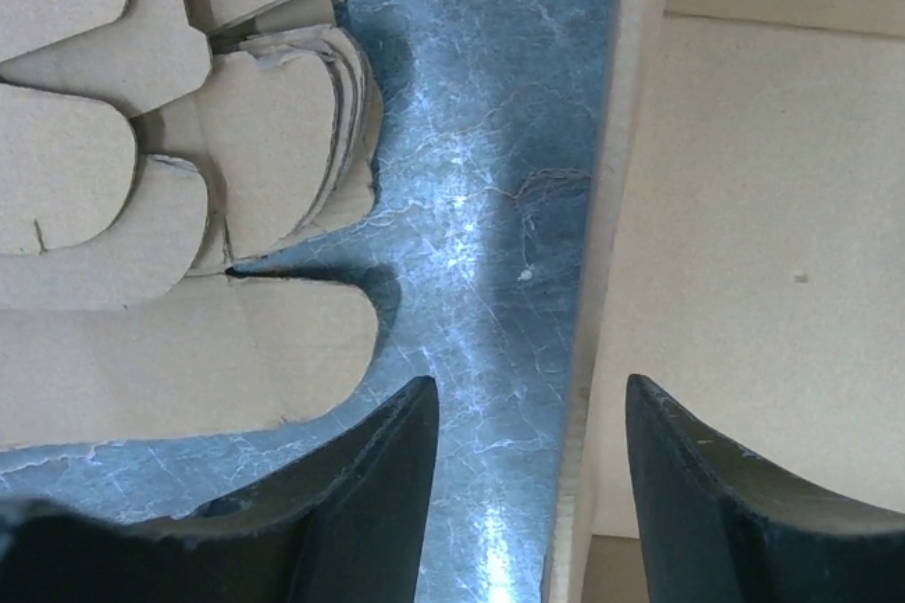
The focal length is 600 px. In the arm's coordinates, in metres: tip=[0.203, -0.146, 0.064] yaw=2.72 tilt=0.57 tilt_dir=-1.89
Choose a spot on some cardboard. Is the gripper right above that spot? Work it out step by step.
Cardboard: at (117, 271)
Where the gripper would land: (541, 319)
Gap right in the image ≈ -0.127 m
Gap up in the image ≈ 0.021 m
Image right, in the arm's axes = (cos(yaw), sin(yaw)) = (cos(2.72), sin(2.72)) = (-0.912, 0.409)
Image up, in the arm's axes = (-sin(yaw), cos(yaw)) = (-0.409, -0.912)
Move = gap right × image right + gap up × image up = -0.127 × (-0.912, 0.409) + 0.021 × (-0.409, -0.912) = (0.107, -0.071) m
Target = tip + move = (0.203, -0.146) + (0.107, -0.071) = (0.310, -0.217) m
Length of the move = √(0.107² + (-0.071)²) = 0.128 m
Lined up (within 0.02 m)? 0.128 ≥ 0.02, so no
